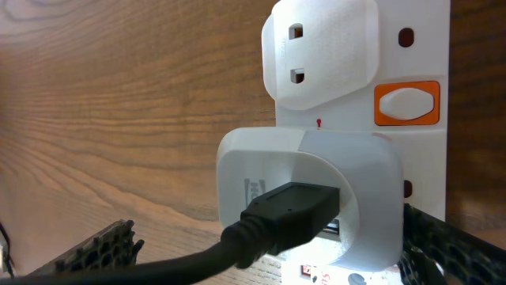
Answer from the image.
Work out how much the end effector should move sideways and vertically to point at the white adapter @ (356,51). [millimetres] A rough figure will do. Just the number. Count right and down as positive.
(40, -62)
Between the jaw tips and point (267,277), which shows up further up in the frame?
the jaw tips
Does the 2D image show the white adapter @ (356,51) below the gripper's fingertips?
no
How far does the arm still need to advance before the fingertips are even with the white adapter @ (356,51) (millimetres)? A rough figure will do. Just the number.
30
